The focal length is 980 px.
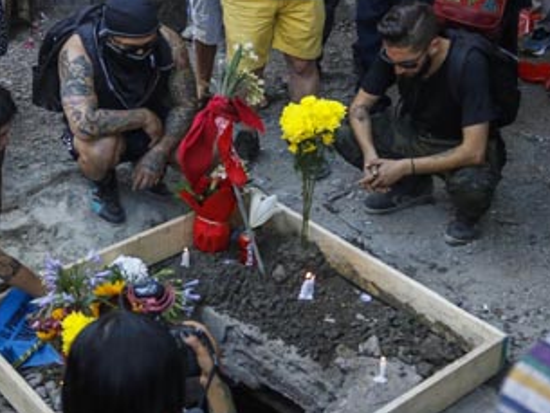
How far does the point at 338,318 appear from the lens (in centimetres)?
434

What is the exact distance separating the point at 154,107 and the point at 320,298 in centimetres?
137

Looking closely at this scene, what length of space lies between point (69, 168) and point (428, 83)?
79.2 inches

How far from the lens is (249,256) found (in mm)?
4616

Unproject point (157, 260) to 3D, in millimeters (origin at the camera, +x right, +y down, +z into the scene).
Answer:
(-565, 260, 4699)

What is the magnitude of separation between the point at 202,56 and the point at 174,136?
1.18 metres

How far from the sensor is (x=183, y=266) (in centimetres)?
465

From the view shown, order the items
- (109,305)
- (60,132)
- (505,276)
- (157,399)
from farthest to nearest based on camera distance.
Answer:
(60,132) > (505,276) > (109,305) > (157,399)

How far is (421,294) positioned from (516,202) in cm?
122

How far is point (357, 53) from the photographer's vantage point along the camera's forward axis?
240 inches

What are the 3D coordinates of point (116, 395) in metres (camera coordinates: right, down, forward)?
(-0.36, 0.43, 2.23)

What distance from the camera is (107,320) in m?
2.32

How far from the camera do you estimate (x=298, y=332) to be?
4.25 metres

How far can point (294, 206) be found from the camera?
5164 millimetres

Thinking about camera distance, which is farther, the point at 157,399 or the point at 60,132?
the point at 60,132

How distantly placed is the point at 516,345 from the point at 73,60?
2.44 meters

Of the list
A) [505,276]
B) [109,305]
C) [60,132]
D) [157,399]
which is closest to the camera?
[157,399]

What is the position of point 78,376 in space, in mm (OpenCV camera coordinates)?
(-458, 395, 2262)

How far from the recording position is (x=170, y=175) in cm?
539

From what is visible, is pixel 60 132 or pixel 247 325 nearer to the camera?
pixel 247 325

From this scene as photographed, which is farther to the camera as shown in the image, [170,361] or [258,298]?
[258,298]

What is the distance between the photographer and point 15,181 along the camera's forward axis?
17.4 ft

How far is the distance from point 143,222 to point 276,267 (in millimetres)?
833
